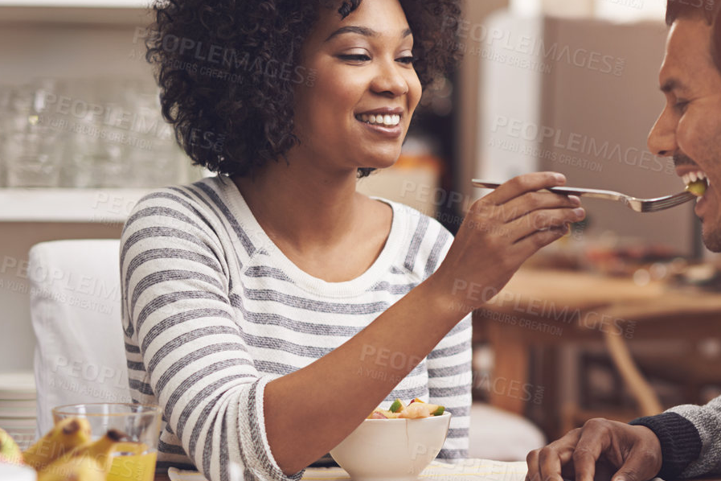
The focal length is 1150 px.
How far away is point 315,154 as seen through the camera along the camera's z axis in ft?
5.46

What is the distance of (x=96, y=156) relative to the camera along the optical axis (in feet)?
7.77

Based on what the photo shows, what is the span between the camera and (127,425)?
1.14 m

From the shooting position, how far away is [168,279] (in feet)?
4.71

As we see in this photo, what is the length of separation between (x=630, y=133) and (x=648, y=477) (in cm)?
408

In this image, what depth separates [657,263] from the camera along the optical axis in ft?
13.2

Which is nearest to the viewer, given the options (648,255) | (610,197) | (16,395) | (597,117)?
(610,197)

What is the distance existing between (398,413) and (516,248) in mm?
233

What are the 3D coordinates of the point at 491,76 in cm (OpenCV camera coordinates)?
(73, -92, 638)

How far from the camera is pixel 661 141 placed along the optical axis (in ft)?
4.19

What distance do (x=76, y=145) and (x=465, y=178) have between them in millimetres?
4834

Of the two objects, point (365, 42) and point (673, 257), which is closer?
point (365, 42)

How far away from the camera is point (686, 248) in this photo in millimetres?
4759

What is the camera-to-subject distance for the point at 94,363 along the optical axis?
1861 millimetres

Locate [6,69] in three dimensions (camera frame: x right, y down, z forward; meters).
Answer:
(-0.76, -0.37, 2.57)

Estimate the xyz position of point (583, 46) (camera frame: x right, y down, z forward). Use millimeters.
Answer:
(1041, -907, 5266)

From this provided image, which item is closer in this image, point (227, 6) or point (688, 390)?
point (227, 6)

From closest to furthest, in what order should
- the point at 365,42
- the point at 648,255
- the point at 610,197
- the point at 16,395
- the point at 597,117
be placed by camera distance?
the point at 610,197
the point at 365,42
the point at 16,395
the point at 648,255
the point at 597,117

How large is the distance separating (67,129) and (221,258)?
93 centimetres

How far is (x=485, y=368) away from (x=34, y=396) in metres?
3.52

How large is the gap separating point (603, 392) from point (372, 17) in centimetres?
388

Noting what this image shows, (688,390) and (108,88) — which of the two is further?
(688,390)

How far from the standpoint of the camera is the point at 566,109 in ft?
17.6
